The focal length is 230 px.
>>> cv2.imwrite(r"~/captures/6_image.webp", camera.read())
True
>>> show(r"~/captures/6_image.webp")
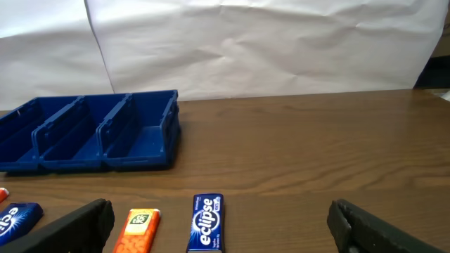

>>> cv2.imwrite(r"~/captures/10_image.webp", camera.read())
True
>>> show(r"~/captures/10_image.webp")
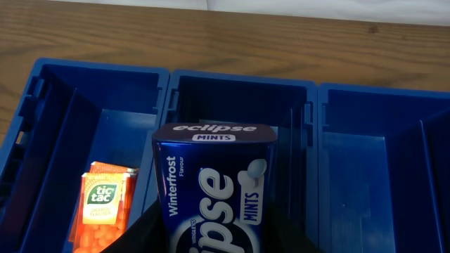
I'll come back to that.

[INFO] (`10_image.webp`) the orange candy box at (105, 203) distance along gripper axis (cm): 4.6
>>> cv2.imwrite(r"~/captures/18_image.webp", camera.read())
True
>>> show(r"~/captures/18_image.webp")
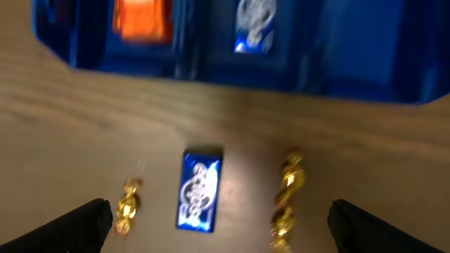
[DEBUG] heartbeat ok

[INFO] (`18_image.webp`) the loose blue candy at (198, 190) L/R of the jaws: left
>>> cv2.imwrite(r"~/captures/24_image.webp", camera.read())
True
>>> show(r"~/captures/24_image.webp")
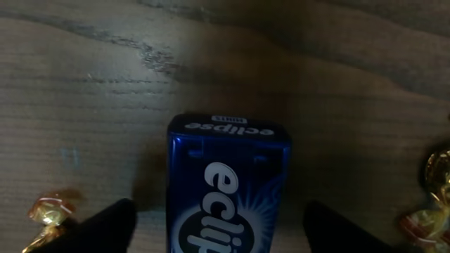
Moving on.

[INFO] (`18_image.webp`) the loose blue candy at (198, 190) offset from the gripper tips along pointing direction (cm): 9.2
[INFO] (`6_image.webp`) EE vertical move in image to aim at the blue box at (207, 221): down
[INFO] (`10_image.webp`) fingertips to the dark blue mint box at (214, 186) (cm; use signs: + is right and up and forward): -0.3, 2.7, -2.2
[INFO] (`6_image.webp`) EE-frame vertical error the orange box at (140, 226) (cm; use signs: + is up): -15.5
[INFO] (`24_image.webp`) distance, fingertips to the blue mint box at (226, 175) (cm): 3.2
